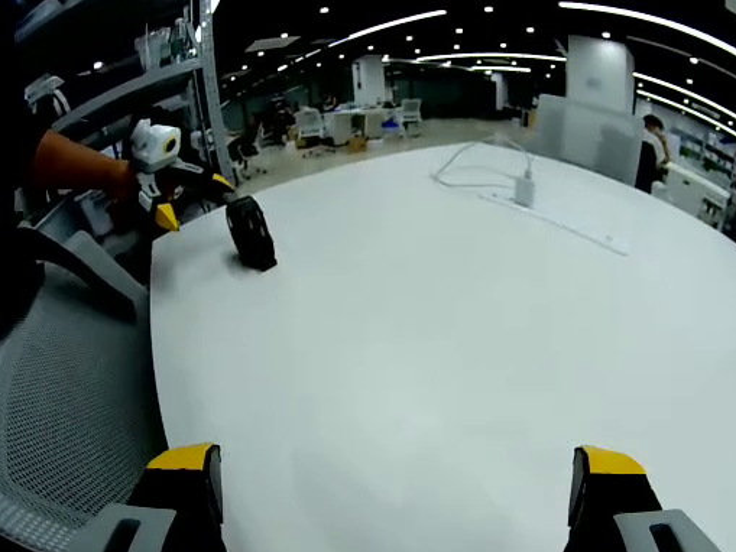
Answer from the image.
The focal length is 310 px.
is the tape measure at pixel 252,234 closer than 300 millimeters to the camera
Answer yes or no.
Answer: no
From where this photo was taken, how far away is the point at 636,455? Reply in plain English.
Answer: Around 127 millimeters.
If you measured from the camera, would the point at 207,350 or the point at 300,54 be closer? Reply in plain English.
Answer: The point at 207,350, by the look of it.
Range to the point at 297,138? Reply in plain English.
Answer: The point at 297,138 sits about 4540 millimeters away.
